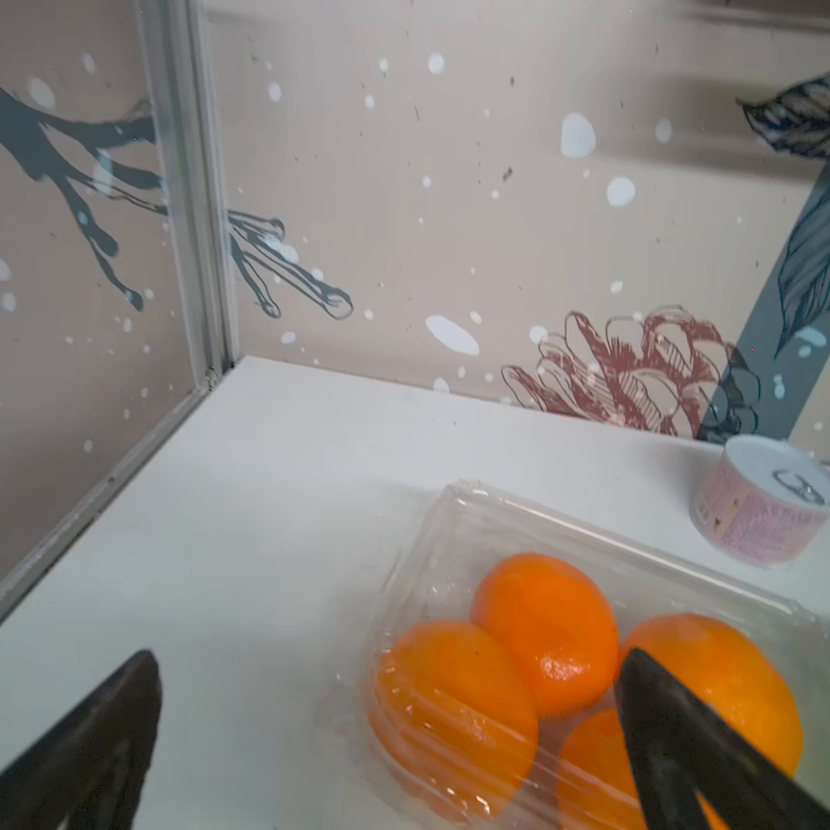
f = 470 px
Q1. Moving the orange seen at (543, 609) which way, right or left, would make it more off-centre in the picture?
A1. right

Q2. Should the operator aim the camera further right or left to push the orange seen at (543, 609) out of the frame sooner?
A2. left

